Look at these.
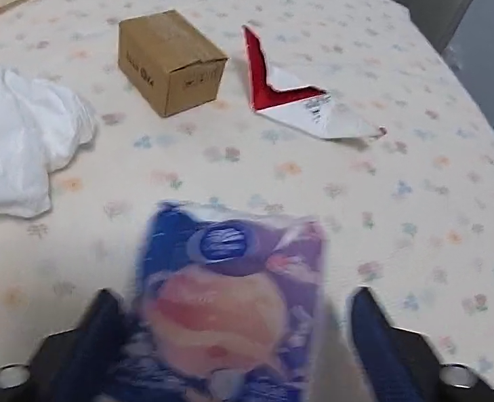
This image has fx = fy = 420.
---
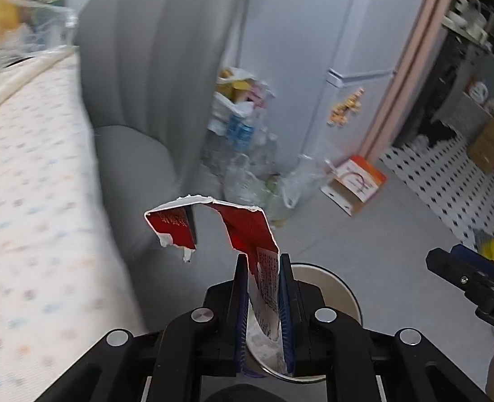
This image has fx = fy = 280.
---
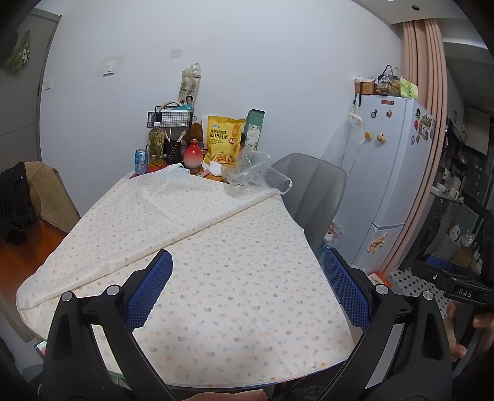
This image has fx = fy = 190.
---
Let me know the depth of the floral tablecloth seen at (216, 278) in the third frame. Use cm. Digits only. 35.9
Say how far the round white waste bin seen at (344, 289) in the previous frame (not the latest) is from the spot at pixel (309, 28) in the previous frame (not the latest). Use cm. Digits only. 80.2
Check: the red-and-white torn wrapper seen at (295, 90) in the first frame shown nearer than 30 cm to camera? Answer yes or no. yes
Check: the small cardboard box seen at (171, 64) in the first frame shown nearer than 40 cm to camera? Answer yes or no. yes
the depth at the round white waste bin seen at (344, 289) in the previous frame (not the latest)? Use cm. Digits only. 52.3
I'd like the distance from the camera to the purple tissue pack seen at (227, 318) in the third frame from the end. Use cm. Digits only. 10.1
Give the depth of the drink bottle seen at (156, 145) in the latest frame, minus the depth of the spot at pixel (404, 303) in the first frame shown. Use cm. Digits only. 72.6
